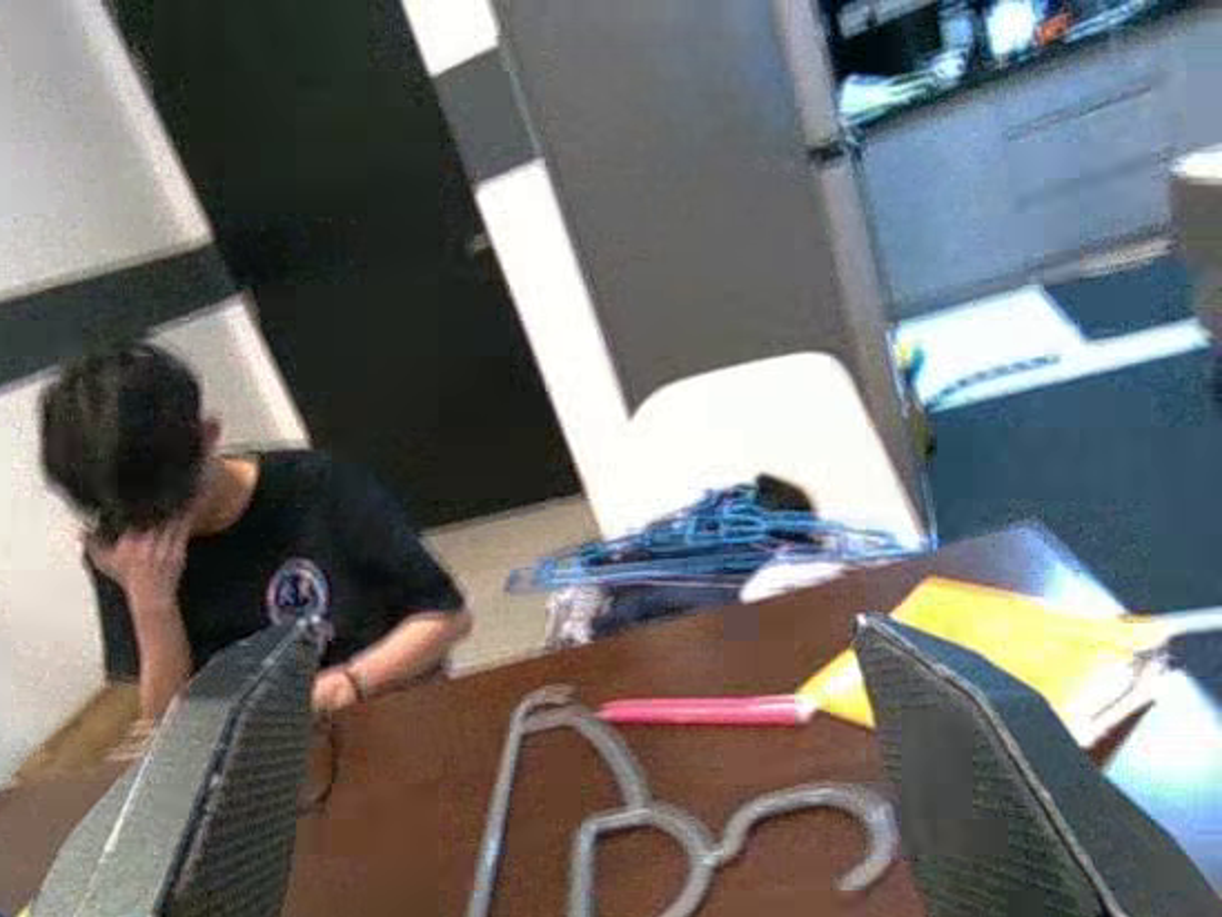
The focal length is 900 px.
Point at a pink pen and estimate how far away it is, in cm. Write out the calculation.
Position in the image: (697, 713)
Endpoints: (597, 711), (815, 711)
Apparent span = 815 − 597 = 218 px
True span ≈ 13.5 cm
Depth = focal length × true span ÷ apparent span = 900 × 13.5 ÷ 218 = 55.7 cm
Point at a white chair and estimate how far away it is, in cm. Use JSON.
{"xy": [753, 444], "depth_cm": 95.7}
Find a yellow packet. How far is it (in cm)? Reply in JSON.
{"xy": [998, 637], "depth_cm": 48.2}
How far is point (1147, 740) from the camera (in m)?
0.394
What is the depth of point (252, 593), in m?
1.109
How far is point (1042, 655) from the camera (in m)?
0.455
